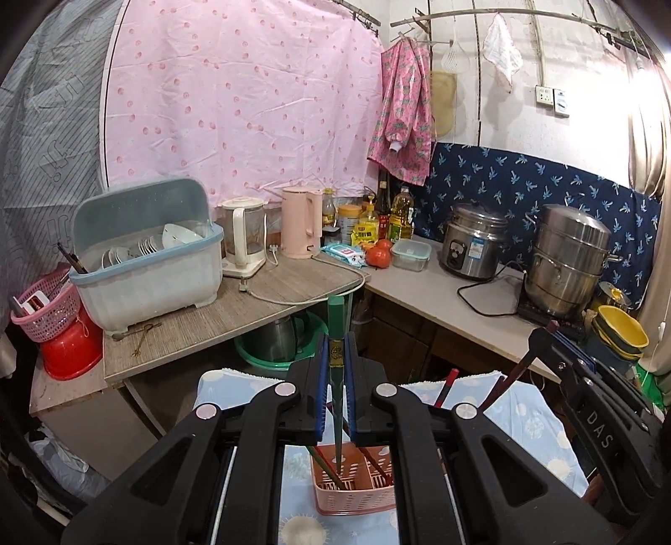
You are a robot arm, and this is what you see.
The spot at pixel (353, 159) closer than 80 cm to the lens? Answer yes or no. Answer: No
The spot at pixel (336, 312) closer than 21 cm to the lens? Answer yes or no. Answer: Yes
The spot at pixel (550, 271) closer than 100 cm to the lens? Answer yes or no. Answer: Yes
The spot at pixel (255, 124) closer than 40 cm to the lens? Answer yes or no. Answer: No
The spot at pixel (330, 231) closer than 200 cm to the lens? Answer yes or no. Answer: Yes
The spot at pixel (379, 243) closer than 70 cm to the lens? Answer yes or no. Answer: No
